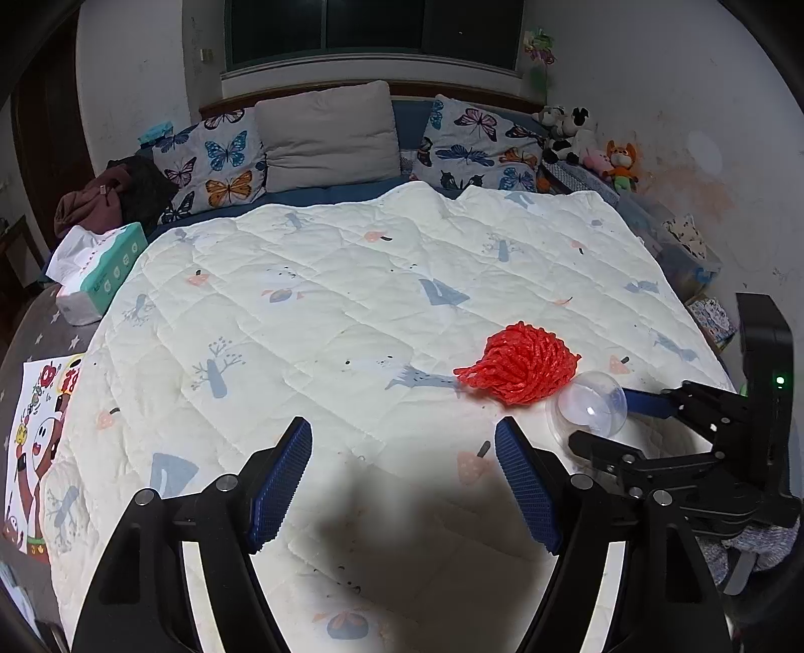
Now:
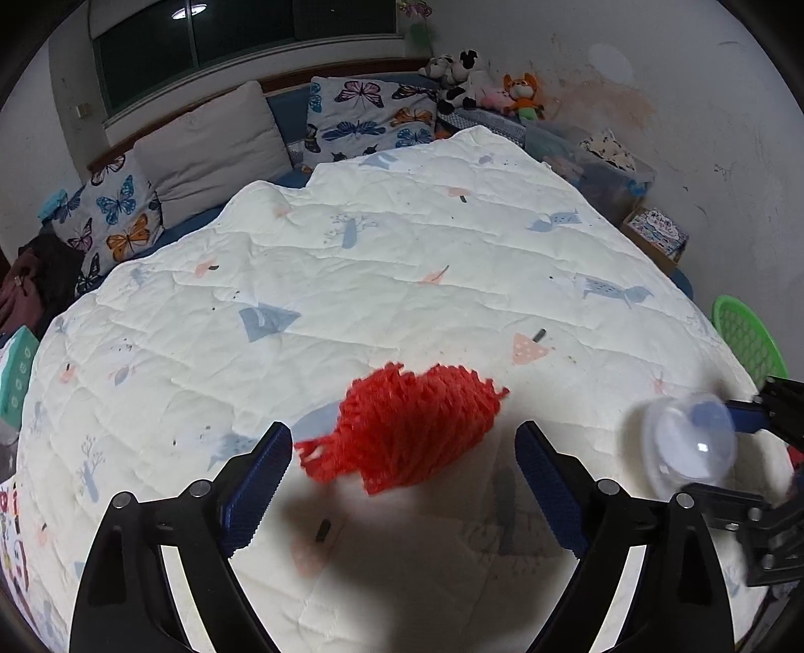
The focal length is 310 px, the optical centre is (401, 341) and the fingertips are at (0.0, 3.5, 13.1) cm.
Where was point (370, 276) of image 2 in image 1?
[521, 287]
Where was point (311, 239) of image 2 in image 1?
[472, 245]
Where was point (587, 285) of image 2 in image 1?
[657, 338]
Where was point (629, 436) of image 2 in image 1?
[671, 441]
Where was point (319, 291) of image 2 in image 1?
[483, 286]
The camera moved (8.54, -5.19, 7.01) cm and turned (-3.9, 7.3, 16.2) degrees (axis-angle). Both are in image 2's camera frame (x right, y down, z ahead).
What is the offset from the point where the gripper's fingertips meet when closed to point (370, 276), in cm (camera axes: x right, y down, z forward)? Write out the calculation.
In image 1: (521, 287)
Lens distortion: too large to triangulate
Estimated depth ≈ 23.5 cm
Right of the camera ≈ -2.4 cm
Down from the camera ≈ -5.1 cm
Offset = (right, down, depth) − fingertips = (-2.4, -5.1, 23.5) − (0.0, 3.5, 13.1) = (-2.4, -8.6, 10.4) cm
If I closed now, would that point be between the fingertips? no
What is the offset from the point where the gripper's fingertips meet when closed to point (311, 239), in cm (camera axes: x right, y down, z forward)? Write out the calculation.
In image 1: (472, 245)
Lens distortion: too large to triangulate
Estimated depth ≈ 26.6 cm
Right of the camera ≈ -8.3 cm
Down from the camera ≈ -9.4 cm
Offset = (right, down, depth) − fingertips = (-8.3, -9.4, 26.6) − (0.0, 3.5, 13.1) = (-8.3, -12.9, 13.5) cm
If I closed now, would that point be between the fingertips? no
